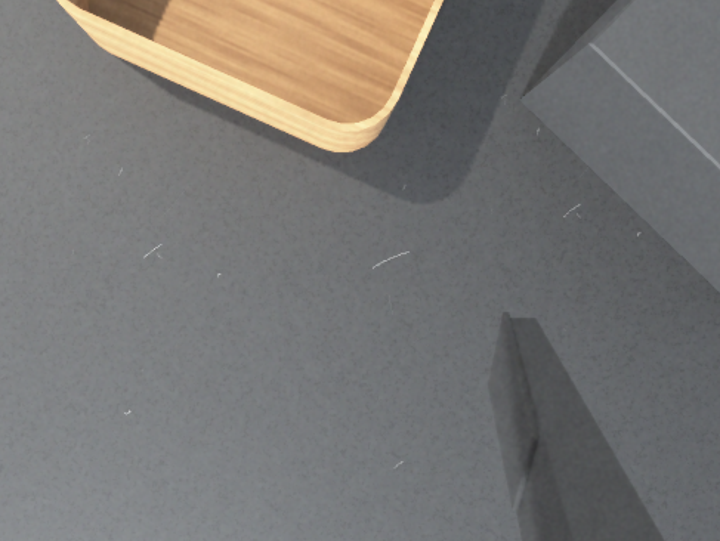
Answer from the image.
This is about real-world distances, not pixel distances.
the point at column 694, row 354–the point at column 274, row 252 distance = 17 centimeters
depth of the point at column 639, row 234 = 36 centimeters
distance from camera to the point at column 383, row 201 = 35 centimeters
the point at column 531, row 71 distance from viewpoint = 35 centimeters
